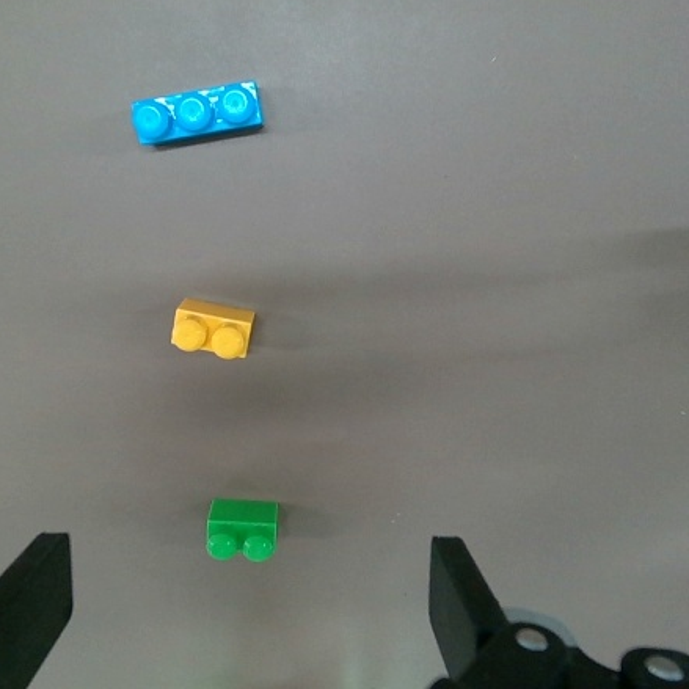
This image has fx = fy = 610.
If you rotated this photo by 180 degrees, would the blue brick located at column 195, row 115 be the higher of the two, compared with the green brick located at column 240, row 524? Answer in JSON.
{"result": "no"}

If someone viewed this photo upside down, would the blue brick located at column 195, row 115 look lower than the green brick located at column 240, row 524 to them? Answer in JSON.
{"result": "yes"}

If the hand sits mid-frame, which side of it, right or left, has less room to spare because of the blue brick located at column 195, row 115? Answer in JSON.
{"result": "left"}

